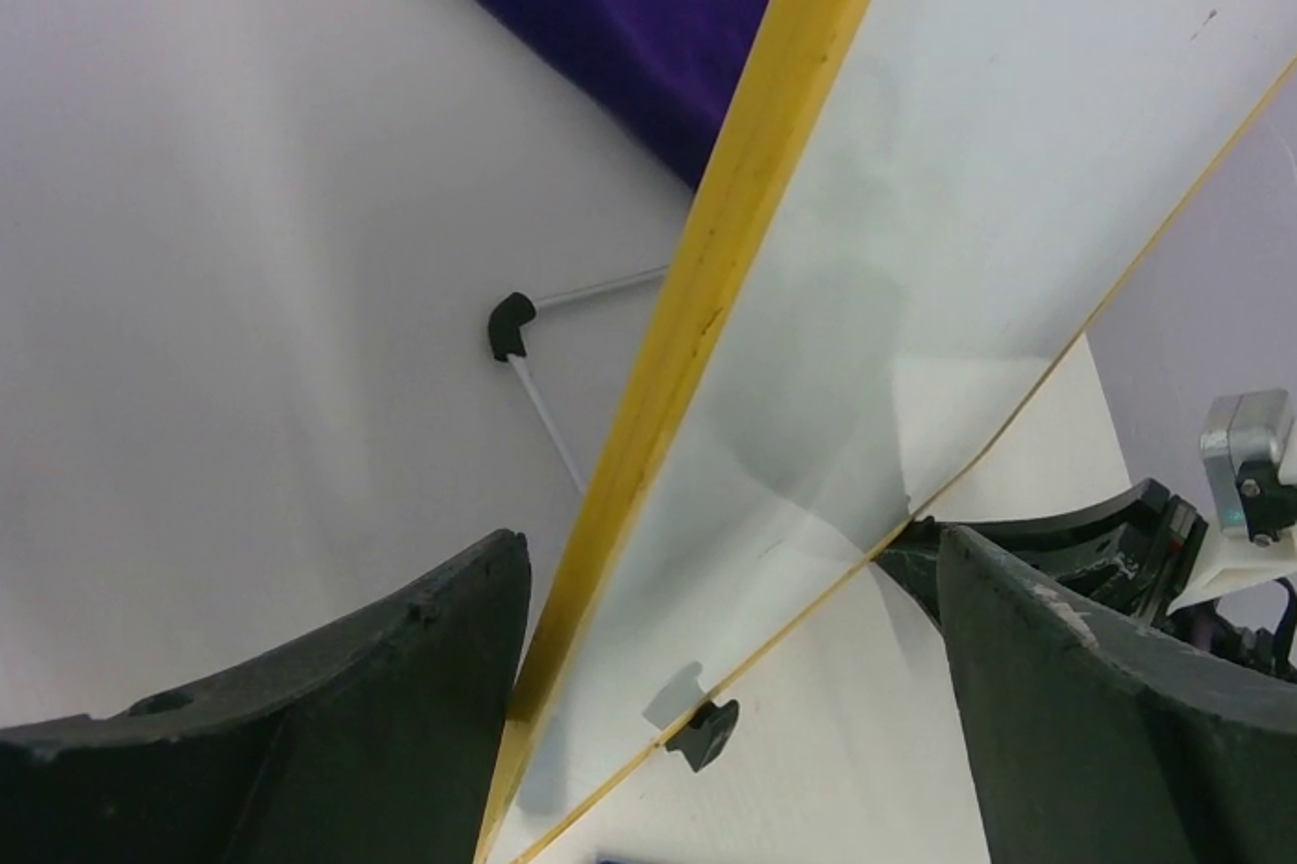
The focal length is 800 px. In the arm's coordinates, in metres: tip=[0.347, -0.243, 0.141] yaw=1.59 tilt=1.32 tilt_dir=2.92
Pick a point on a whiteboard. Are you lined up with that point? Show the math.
Whiteboard: pixel (955, 147)
Where the gripper would land if lowered vertically: (441, 615)
Error right in the picture ≈ -0.020 m, ignoring height (the point only appears right of the landing spot because of the viewpoint)
Error up in the picture ≈ 0.039 m
Picture right, in the arm's axes = (cos(yaw), sin(yaw)) = (cos(1.59), sin(1.59)) = (-0.019, 1.000)
Picture up, in the arm's axes = (-sin(yaw), cos(yaw)) = (-1.000, -0.019)
Move = error right · picture right + error up · picture up = -0.020 · (-0.019, 1.000) + 0.039 · (-1.000, -0.019) = (-0.039, -0.021) m
Target = tip + move = (0.347, -0.243) + (-0.039, -0.021) = (0.308, -0.264) m
Distance to move = √((-0.039)² + (-0.021)²) = 0.044 m
Lined up (within 0.02 m)? 0.044 ≥ 0.02, so no
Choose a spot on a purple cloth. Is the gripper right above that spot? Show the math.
Purple cloth: pixel (650, 54)
Where the gripper would land if lowered vertically: (441, 615)
Error right in the picture ≈ 0.049 m
Error up in the picture ≈ 0.231 m
Picture right, in the arm's axes = (cos(yaw), sin(yaw)) = (cos(1.59), sin(1.59)) = (-0.019, 1.000)
Picture up, in the arm's axes = (-sin(yaw), cos(yaw)) = (-1.000, -0.019)
Move = error right · picture right + error up · picture up = 0.049 · (-0.019, 1.000) + 0.231 · (-1.000, -0.019) = (-0.232, 0.045) m
Target = tip + move = (0.347, -0.243) + (-0.232, 0.045) = (0.115, -0.198) m
Distance to move = √((-0.232)² + 0.045²) = 0.236 m
Lined up (within 0.02 m)? 0.236 ≥ 0.02, so no
